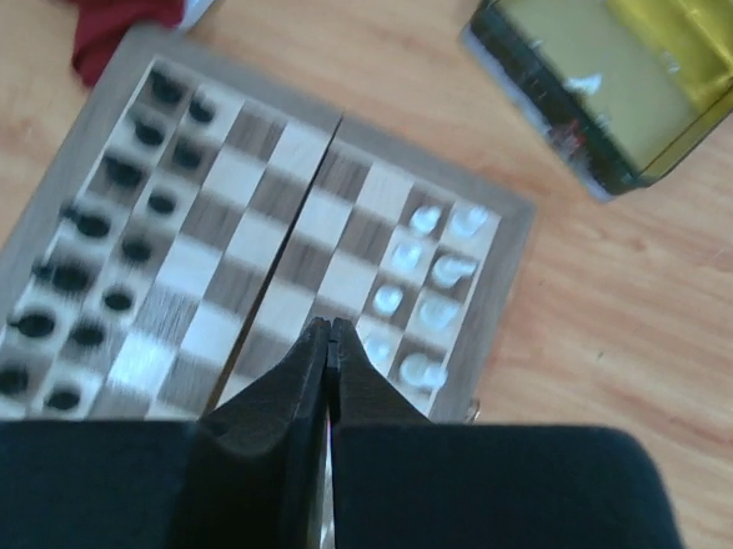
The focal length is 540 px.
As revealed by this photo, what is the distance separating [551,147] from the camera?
39.6 centimetres

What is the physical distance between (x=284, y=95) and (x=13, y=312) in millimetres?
204

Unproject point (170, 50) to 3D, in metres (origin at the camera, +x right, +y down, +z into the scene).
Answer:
(-0.122, -0.140, 0.327)

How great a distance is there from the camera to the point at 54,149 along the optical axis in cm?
33.4

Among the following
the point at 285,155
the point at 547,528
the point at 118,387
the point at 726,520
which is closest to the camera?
the point at 547,528

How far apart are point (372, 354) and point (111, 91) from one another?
225 mm

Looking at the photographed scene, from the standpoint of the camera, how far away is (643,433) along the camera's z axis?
38.5cm

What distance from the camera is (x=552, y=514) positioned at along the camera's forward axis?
1.21 inches

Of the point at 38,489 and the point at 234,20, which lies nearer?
the point at 38,489

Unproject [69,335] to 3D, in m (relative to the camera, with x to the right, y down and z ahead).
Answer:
(-0.168, 0.034, 0.300)

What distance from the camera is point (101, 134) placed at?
0.315m

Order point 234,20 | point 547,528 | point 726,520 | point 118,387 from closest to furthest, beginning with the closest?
1. point 547,528
2. point 118,387
3. point 234,20
4. point 726,520

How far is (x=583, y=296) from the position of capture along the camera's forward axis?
38.9 centimetres

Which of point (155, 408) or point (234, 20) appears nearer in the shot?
point (155, 408)

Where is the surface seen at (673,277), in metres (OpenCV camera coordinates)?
(0.229, 0.002, 0.404)

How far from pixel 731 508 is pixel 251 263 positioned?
0.379 m

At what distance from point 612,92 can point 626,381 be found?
0.216 meters

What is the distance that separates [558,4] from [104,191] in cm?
35.7

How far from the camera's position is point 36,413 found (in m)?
0.293

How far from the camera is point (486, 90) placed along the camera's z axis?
39.4 cm

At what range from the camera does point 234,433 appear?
0.238ft

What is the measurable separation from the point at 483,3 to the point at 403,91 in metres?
0.077
